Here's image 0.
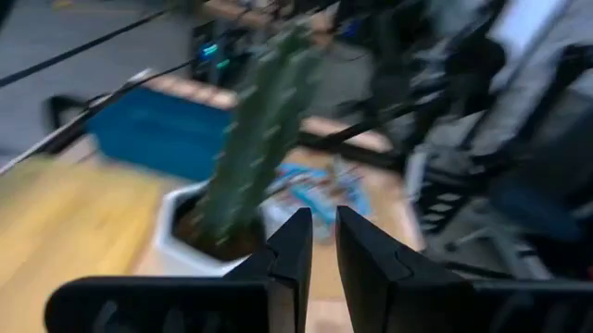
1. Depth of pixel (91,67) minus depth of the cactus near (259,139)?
224.4 cm
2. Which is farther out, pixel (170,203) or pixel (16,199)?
Pixel (16,199)
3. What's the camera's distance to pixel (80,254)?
42.1 cm
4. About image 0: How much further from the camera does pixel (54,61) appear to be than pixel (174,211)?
203.1 cm
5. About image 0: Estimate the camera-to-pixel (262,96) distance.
23.6 cm
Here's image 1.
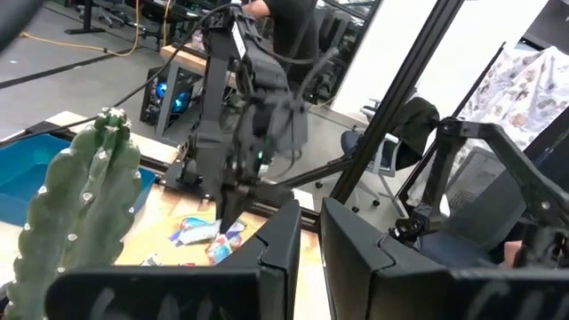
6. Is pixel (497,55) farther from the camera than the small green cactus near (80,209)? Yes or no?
Yes
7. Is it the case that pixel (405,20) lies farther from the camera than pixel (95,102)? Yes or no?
Yes
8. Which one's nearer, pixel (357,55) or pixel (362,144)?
Pixel (362,144)
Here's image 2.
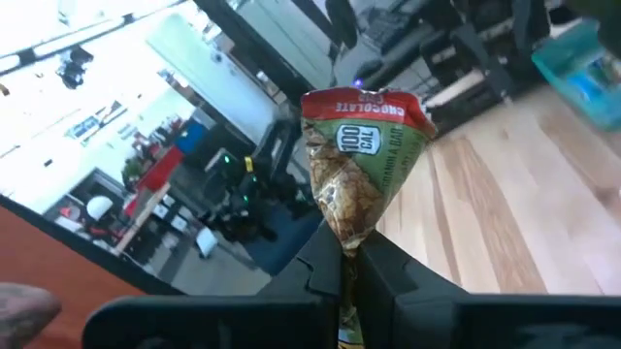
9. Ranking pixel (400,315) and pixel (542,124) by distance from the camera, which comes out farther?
Pixel (542,124)
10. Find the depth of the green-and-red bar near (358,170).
8.7 cm
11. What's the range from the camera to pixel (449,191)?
53.8 cm
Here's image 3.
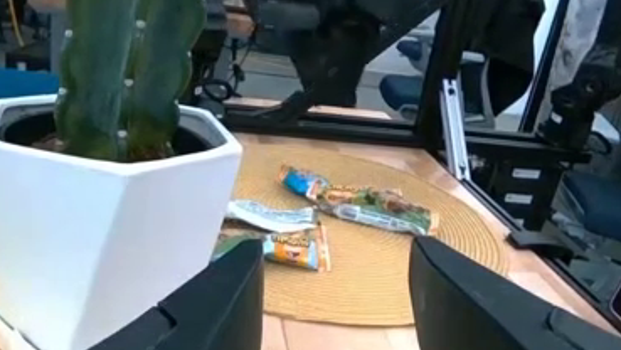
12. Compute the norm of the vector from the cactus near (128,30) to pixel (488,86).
268.6 cm
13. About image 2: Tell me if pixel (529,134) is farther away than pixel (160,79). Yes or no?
No
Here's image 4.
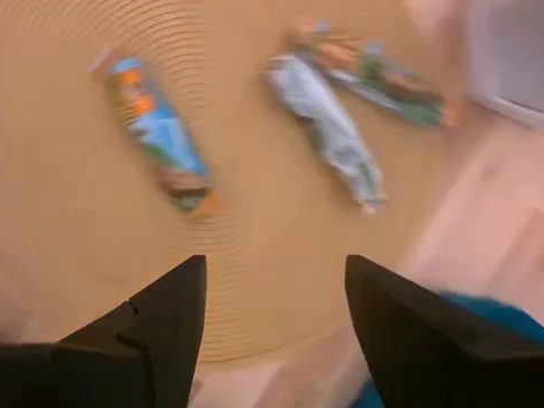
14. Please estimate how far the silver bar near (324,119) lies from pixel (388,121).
6.2 cm
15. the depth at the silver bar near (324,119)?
25.9 cm
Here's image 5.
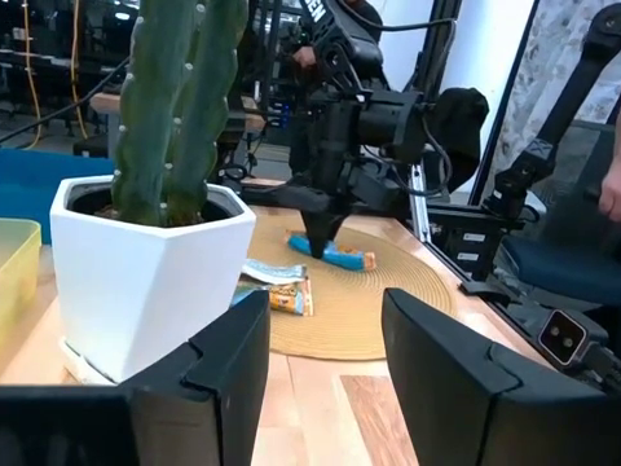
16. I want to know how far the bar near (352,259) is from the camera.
58.2 cm
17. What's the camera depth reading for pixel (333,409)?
34.2 cm
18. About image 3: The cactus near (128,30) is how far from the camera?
26.3 cm
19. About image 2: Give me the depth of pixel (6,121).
244.3 cm
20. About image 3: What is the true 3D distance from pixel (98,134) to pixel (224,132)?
6.9 cm
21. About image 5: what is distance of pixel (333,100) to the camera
51.3 cm
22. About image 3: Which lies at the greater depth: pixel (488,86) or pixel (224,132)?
Pixel (488,86)
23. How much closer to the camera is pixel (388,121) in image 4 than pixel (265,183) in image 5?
51.3 cm
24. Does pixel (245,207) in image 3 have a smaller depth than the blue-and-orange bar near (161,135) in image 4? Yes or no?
No
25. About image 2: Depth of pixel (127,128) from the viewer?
308.9 cm
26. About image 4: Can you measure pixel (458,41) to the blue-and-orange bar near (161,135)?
24.2 cm
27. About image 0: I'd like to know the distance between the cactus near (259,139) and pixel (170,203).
17.1 cm
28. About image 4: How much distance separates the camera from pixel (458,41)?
30.0 cm
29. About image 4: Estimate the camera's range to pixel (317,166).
28.2 cm
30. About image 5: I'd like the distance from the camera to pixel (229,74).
26.9 cm
